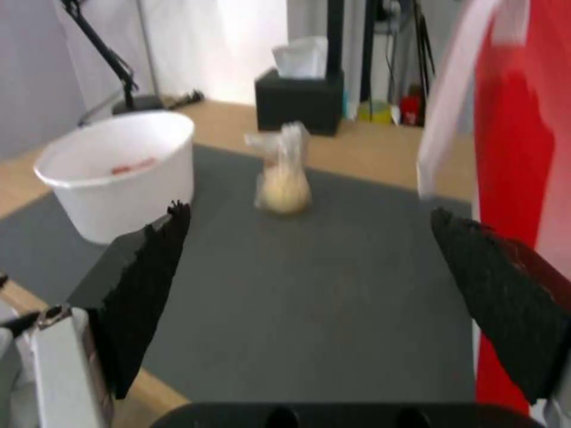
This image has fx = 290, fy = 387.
> Please tell me the depth of pixel (x=362, y=56) as seen from the camera.
Roughly 143.1 centimeters
> Please tell me the depth of the knotted bag located at (x=284, y=179) as seen from the camera.
Roughly 43.3 centimeters
> Please tell me the depth of pixel (x=89, y=64) as seen from the camera.
Roughly 107.4 centimeters
> Please tell me the depth of pixel (x=379, y=53) as seen from the camera.
Roughly 172.9 centimeters
> Please tell me the depth of pixel (x=372, y=197) as seen from the camera.
Roughly 48.2 centimeters
> Please tell me the depth of pixel (x=281, y=365) as seen from the camera.
Roughly 28.6 centimeters
